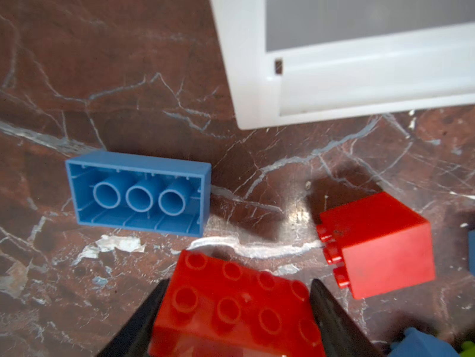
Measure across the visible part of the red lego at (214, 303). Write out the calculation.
Real size ≈ 6.2 cm
Edges: (161, 303), (309, 303)
Size in the image = 309 − 161 = 148 px
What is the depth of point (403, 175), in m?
0.111
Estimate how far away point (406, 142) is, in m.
0.106
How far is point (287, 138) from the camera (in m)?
0.107
